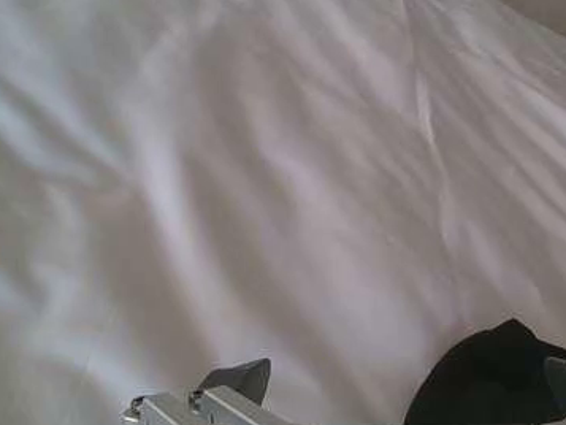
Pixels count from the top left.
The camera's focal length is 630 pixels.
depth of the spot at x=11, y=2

Measured from the camera, the spot at x=11, y=2 is 39.9 centimetres away.

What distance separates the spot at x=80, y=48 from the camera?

The estimated depth of the spot at x=80, y=48 from the camera is 38.5 centimetres.

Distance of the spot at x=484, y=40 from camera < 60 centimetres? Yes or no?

No

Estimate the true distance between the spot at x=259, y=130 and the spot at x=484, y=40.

Straight-line distance, the spot at x=259, y=130 to the spot at x=484, y=40: 54.8 centimetres.

